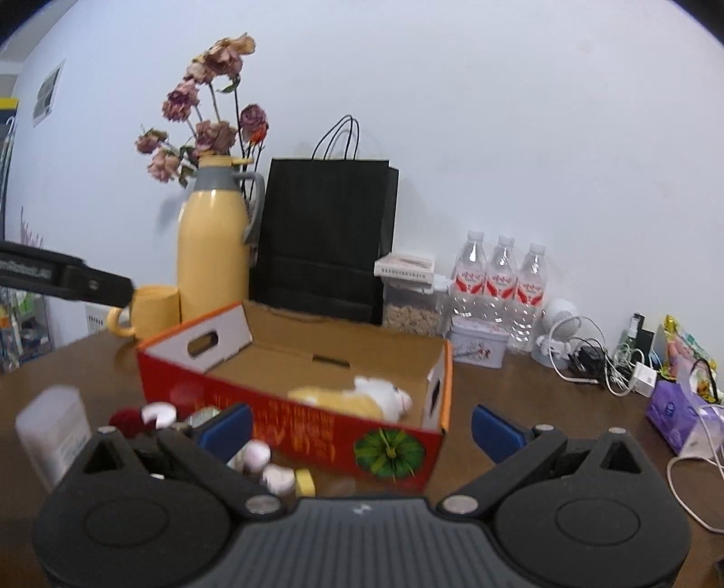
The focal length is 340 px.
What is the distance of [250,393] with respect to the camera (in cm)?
27.3

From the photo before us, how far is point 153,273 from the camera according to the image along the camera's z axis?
88.0cm

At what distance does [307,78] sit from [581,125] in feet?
2.006

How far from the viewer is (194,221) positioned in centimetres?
49.5

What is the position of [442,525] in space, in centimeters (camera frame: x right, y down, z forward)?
(1.4, 3.4, 5.0)

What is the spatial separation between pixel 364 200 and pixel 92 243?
43.41 inches

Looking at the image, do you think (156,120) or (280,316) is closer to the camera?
(280,316)

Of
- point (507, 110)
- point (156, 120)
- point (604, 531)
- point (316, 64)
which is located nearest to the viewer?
point (604, 531)

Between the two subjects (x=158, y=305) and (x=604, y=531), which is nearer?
(x=604, y=531)

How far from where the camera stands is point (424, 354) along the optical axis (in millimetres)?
463

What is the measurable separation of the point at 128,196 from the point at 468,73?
103.4 centimetres

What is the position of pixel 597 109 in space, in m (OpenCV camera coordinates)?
(0.494, -0.458, 0.468)

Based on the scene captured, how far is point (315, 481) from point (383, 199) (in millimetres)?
451

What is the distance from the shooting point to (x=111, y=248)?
2.999 ft

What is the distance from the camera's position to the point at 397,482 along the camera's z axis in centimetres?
26.7

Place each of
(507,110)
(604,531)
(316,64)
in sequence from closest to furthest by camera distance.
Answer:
(604,531) < (507,110) < (316,64)

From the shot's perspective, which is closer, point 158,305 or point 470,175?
point 158,305

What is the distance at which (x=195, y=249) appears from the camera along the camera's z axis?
1.654 feet

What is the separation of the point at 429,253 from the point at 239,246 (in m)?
0.370

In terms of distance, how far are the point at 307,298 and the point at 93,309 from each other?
3.386ft

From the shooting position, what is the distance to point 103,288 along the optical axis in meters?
0.151

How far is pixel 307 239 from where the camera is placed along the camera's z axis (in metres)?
0.612

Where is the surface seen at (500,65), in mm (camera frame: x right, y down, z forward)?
(285, -545, 501)
